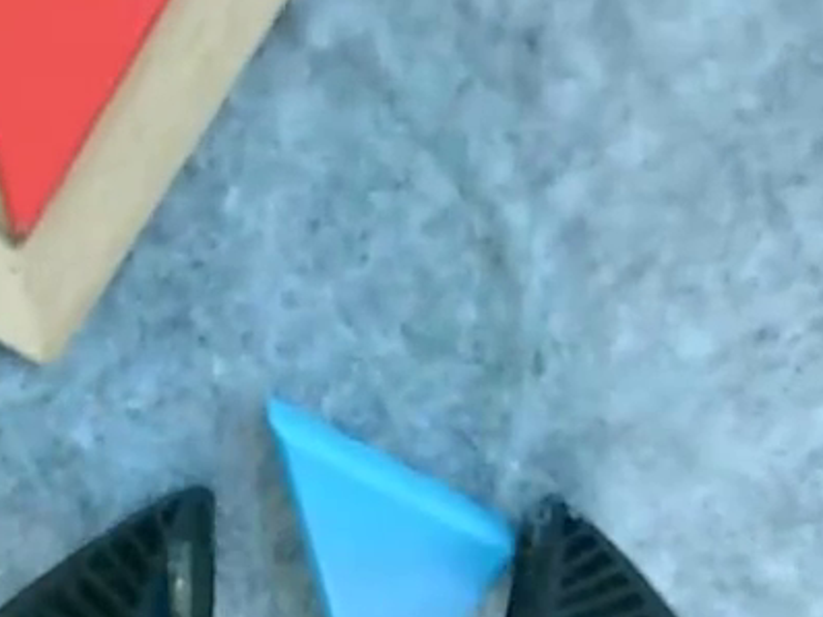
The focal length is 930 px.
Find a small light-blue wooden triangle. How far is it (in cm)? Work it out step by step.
Location: (408, 553)
Edges: (317, 577), (505, 521)
Apparent span = √((505 − 317)² + (577 − 521)²) = 196 px
Physical span ≈ 2.4 cm
Distance = focal length × physical span / apparent span = 930 × 2.4 / 196 = 11.4 cm
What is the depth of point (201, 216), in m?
0.10
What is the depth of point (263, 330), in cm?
10.8
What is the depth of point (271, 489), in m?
0.11
